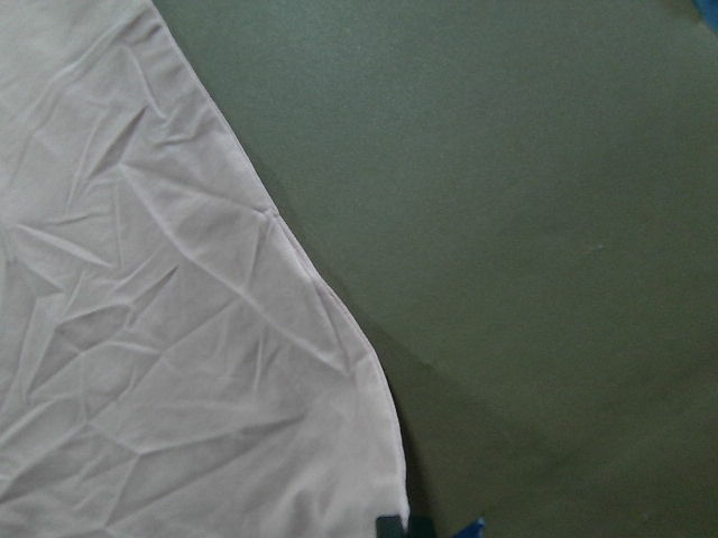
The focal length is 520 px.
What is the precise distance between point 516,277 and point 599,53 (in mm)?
91

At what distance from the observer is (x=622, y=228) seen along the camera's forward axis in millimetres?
184

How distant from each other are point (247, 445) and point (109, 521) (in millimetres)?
65

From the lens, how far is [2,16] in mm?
254

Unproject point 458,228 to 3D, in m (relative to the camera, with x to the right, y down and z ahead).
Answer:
(0.037, -0.015, 0.196)

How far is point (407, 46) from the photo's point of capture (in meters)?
0.21

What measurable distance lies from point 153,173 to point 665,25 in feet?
0.70

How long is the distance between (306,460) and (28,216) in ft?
0.54

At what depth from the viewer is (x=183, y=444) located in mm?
204

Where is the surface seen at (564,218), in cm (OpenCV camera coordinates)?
(7.4, -1.8, 18.9)

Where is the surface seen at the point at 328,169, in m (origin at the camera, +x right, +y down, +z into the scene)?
(-0.013, -0.040, 0.211)

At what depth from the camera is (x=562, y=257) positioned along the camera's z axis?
0.612 ft

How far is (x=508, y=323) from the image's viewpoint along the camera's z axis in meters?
0.19

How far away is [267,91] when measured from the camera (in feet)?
0.73

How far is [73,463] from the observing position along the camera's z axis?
211 millimetres

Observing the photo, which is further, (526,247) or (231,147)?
(231,147)

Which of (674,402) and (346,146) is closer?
(674,402)

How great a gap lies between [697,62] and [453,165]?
0.310ft

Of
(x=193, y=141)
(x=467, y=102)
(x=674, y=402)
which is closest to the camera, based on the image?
(x=674, y=402)

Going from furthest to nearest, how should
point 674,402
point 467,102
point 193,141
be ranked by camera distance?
point 193,141, point 467,102, point 674,402

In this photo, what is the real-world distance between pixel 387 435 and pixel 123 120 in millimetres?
178

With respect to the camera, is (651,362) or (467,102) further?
(467,102)

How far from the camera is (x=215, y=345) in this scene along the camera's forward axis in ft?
0.68
